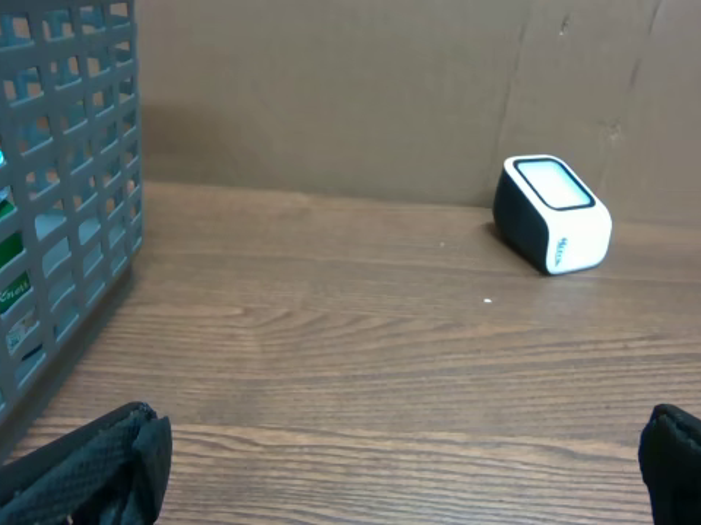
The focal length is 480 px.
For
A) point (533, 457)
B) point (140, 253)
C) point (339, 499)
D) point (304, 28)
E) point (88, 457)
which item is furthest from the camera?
point (304, 28)

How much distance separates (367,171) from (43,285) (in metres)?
0.42

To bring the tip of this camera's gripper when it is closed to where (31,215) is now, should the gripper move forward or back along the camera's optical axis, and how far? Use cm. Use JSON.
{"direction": "forward", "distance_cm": 14.9}

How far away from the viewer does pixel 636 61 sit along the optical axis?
525 millimetres

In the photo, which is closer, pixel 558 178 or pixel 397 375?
pixel 397 375

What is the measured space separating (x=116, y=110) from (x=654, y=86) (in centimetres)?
57.1

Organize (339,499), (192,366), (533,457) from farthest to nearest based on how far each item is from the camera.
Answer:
(192,366)
(533,457)
(339,499)

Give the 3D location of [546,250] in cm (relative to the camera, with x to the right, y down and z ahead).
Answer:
(19.9, -1.3, 46.6)

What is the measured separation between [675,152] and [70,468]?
27.57 inches

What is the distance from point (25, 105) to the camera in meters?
0.23

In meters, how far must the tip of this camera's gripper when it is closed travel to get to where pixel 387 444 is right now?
0.21

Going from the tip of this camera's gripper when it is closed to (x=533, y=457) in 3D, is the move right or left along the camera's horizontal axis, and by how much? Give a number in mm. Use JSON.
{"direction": "right", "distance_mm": 108}

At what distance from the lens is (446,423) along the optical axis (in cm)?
30.9

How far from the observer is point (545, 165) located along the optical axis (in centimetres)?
51.4

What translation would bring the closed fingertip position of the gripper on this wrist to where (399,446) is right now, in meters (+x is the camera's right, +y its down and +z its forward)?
(0.024, 0.081, 0.197)

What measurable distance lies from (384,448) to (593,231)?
1.069 feet

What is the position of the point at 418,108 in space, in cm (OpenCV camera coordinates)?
(8.3, -18.7, 57.1)

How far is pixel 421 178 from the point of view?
0.62m

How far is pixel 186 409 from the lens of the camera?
31.1 centimetres

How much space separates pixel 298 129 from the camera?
595mm

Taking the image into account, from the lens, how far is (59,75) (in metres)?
0.28

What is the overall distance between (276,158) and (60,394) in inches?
15.02

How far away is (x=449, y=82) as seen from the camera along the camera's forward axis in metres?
0.55

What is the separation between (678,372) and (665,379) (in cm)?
1.8

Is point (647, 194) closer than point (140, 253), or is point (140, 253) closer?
point (140, 253)

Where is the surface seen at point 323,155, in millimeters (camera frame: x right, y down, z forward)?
(-33, -137, 610)

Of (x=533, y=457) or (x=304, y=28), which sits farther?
(x=304, y=28)
